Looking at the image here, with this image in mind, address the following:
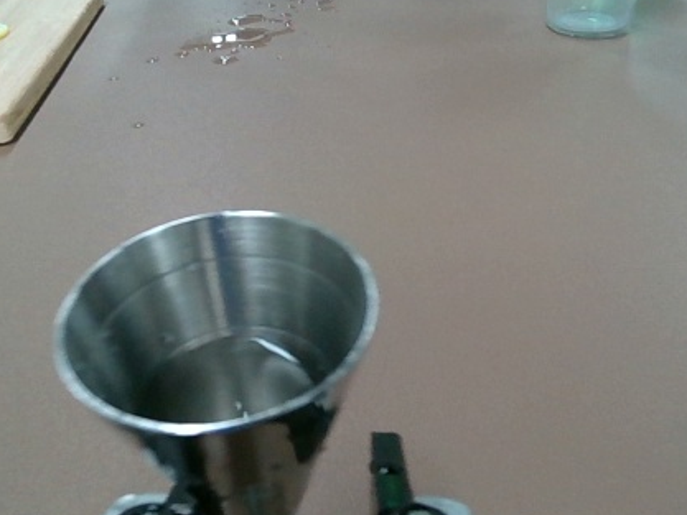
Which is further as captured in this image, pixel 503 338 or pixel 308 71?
pixel 308 71

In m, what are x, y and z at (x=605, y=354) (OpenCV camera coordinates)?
(0.099, 0.037, 0.244)

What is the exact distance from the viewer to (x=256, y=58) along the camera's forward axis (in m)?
0.516

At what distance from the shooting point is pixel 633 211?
0.320 metres

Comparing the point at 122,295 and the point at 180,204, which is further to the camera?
the point at 180,204

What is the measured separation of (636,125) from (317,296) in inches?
13.52

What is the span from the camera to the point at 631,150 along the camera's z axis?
37.1 centimetres

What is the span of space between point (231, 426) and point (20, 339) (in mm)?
210

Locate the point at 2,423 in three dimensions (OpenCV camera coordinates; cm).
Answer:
(-12.1, 5.9, 22.8)

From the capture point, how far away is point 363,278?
0.114 metres

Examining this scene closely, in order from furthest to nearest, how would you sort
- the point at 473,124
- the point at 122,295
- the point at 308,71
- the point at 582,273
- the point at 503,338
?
the point at 308,71 > the point at 473,124 > the point at 582,273 > the point at 503,338 > the point at 122,295

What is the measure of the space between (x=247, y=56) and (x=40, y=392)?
1.170ft

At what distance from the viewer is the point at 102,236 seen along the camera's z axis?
1.046 feet

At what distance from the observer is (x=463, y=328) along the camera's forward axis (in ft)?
0.847

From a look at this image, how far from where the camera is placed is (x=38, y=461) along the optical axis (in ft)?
0.704

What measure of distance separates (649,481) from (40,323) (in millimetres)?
237

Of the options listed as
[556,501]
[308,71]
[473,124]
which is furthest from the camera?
[308,71]

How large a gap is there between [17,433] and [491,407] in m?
0.166

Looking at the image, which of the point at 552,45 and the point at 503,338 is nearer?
the point at 503,338

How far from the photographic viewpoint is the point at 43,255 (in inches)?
12.12

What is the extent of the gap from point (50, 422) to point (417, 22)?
0.479 metres

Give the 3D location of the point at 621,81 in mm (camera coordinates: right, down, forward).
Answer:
(200, -127, 453)

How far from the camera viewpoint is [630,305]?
0.872ft
